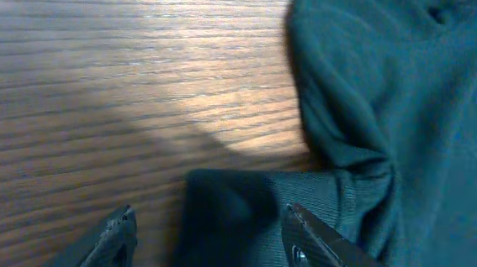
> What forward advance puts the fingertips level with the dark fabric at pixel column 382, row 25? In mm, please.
128 mm.
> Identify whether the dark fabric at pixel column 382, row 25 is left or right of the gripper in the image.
Right.
